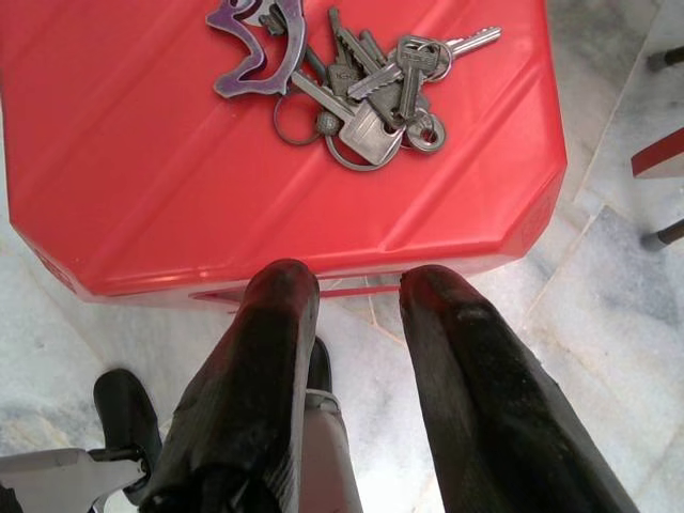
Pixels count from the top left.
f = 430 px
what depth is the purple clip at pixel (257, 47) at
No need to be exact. 0.21 m
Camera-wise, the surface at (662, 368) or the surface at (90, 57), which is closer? The surface at (90, 57)
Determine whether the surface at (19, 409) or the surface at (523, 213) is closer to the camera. The surface at (523, 213)
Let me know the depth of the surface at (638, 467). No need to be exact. 0.64 m
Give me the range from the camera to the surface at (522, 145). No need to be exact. 0.21 m
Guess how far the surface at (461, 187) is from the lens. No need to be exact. 0.21 m
